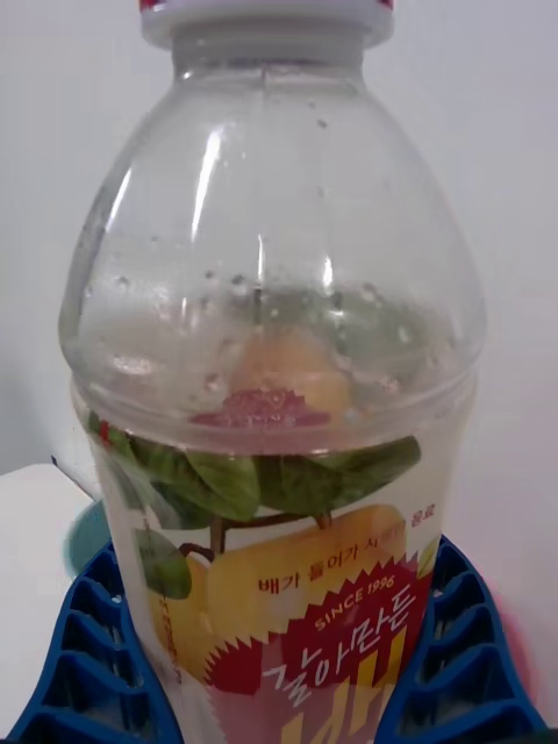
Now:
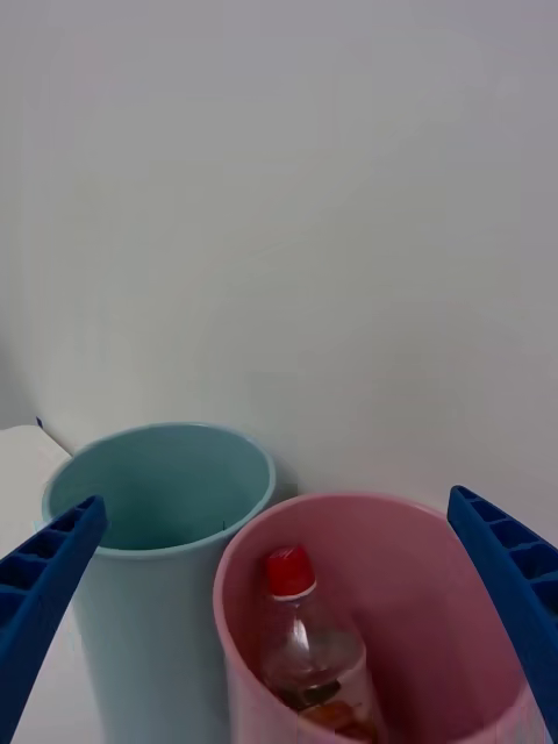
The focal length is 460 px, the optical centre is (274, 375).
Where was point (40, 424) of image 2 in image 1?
[54, 462]
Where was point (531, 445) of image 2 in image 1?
[526, 497]
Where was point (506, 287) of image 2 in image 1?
[494, 349]
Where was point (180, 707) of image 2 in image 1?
out of view
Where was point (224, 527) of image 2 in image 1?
hidden
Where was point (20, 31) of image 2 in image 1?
[39, 103]
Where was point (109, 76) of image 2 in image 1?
[121, 144]
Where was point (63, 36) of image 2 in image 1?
[78, 108]
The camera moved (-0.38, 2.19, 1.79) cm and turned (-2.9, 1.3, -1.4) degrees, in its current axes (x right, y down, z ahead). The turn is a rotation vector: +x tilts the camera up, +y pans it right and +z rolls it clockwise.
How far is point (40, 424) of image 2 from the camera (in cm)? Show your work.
Match in image 1: (54, 462)
Lens distortion: small
Corrected for the turn = (54, 462) rotated by (2.9, -1.3, 1.4) degrees = (41, 433)
Shift in y = 433 − 424 = 9 px, too small to triangulate
Depth by eye ≈ 86.7 cm
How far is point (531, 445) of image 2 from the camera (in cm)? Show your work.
Match in image 1: (526, 497)
Lens distortion: small
Corrected for the turn = (526, 497) rotated by (2.9, -1.3, 1.4) degrees = (507, 477)
Shift in y = 477 − 445 = 32 px
Pixels from centre = 477 − 375 = 102 px
Depth = (focal length × move down − pixels from centre × move ahead) ÷ shift = (460 × 2.19 − 102 × 1.79) ÷ 32 = (1007.4 − 182.58) ÷ 32 = 824.82 ÷ 32 = 25.8 cm
